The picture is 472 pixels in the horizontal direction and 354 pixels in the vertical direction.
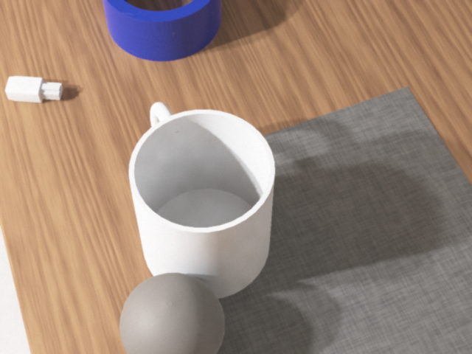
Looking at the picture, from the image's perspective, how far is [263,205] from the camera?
0.522 metres

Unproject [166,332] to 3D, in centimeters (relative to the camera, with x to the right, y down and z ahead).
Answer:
(-4.2, 9.3, 51.1)

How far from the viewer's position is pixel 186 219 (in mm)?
619

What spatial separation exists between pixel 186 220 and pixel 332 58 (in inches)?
7.62

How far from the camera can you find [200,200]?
62.8cm

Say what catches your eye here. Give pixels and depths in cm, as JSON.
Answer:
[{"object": "mug", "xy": [203, 192], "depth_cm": 63.2}]

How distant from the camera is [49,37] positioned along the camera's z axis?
0.718 metres

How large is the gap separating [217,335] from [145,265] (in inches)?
3.92

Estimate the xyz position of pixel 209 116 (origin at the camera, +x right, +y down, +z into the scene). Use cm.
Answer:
(-1.7, -4.0, 55.6)

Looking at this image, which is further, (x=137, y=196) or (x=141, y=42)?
(x=141, y=42)

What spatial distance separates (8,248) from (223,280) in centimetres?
16.1

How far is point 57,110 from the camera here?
2.222ft

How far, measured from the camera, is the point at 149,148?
1.822 ft

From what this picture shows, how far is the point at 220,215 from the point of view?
0.621 metres

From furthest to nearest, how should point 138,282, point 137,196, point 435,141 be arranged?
point 435,141, point 138,282, point 137,196

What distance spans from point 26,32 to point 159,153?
22.3 centimetres

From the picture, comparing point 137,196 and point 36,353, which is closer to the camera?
point 137,196

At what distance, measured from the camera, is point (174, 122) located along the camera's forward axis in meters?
0.555
